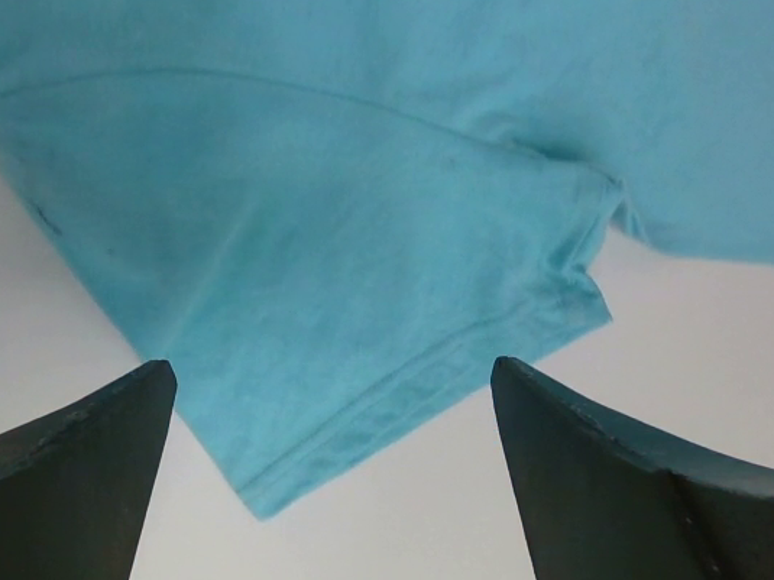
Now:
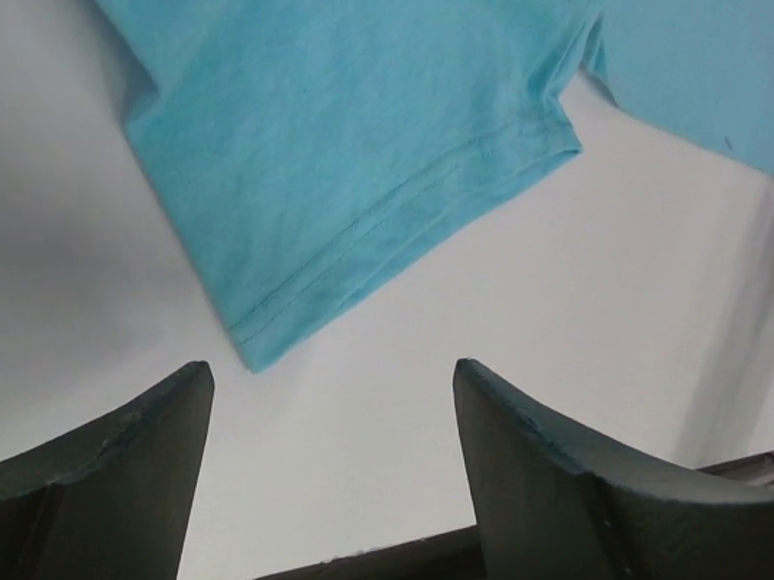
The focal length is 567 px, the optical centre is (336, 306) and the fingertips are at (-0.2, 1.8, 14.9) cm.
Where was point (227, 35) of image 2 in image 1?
[221, 288]
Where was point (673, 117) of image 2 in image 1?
[754, 248]
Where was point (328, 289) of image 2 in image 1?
[325, 458]
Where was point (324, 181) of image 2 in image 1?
[318, 378]
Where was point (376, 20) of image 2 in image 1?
[364, 246]
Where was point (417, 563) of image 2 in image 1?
out of view
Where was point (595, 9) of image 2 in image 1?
[608, 204]
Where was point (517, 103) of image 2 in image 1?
[534, 279]
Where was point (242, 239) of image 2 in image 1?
[243, 428]
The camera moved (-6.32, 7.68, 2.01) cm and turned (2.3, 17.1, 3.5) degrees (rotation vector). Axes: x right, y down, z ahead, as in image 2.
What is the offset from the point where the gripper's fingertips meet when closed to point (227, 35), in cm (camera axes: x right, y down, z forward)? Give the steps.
In image 1: (221, 288)
Lens distortion: small
With the camera's turn undone = (221, 288) rotated by (-2.3, -17.1, -3.5) degrees = (27, 324)
Shift in y = 324 − 35 = 289 px
Pixels from centre = 324 − 306 = 18 px
Depth = (focal length × move down − pixels from centre × move ahead) ÷ shift = (567 × 7.68 − 18 × 2.01) ÷ 289 = (4354.56 − 36.18) ÷ 289 = 4318.38 ÷ 289 = 14.9 cm
Right of the camera = (x − centre x) × depth ÷ focal length = (227 − 336) × 14.9 ÷ 567 = -2.9 cm
Down from the camera = (y − centre y) × depth ÷ focal length = (35 − 306) × 14.9 ÷ 567 = -7.1 cm
From the fingertips = (right, down, depth) − fingertips = (-2.9, -7.1, 14.9) − (-0.2, 1.8, 14.9) = (-2.7, -8.9, 0.0) cm
Is that point where the fingertips would close? no
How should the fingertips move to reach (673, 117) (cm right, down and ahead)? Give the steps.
In image 1: (754, 248)
Lens distortion: small
With the camera's turn undone = (754, 248) rotated by (-2.3, -17.1, -3.5) degrees = (531, 261)
Shift in y = 261 − 117 = 144 px
Pixels from centre = 261 − 306 = -45 px
Depth = (focal length × move down − pixels from centre × move ahead) ÷ shift = (567 × 7.68 − (-45) × 2.01) ÷ 144 = (4354.56 − (-90.45)) ÷ 144 = 4445.01 ÷ 144 = 30.9 cm
Right of the camera ≈ 18.7 cm
Down from the camera ≈ -10.4 cm
From the fingertips = (right, down, depth) − fingertips = (18.7, -10.4, 30.9) − (-0.2, 1.8, 14.9) = (18.9, -12.2, 16.0) cm
Is that point where the fingertips would close? no
